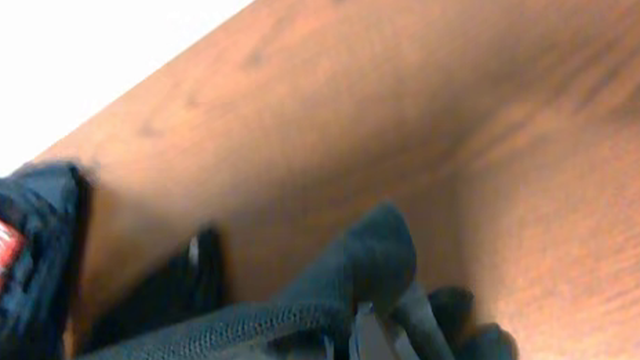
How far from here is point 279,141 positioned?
50.1 cm

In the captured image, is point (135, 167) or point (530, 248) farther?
point (135, 167)

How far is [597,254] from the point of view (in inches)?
12.43

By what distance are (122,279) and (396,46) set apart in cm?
44.2

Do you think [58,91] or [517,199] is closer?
[517,199]

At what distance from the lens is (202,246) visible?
0.517 m

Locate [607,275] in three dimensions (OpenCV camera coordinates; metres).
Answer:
(0.205, 0.068, 0.309)

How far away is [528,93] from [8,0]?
0.570m

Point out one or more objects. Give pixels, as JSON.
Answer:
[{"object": "rolled hem", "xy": [220, 331]}]

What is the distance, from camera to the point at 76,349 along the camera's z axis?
593 mm

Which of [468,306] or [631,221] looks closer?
[631,221]

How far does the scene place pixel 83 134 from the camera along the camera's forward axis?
71.6 centimetres

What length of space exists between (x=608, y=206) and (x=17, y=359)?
66.5 cm

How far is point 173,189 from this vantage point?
0.574 metres

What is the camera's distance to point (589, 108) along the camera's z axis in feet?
1.119

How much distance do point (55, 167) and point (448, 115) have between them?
1.971 feet

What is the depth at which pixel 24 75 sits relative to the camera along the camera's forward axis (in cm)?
62.6

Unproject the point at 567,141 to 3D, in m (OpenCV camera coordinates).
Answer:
(0.196, -0.031, 0.344)
